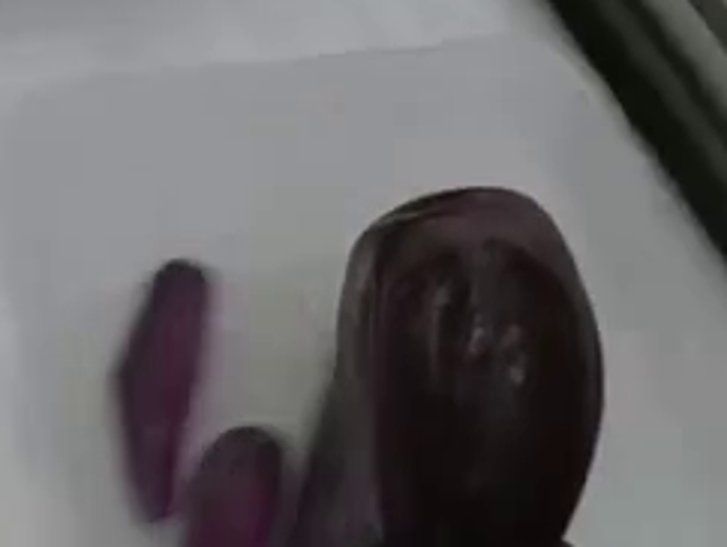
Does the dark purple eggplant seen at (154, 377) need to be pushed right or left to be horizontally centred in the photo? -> right
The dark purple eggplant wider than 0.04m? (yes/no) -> no
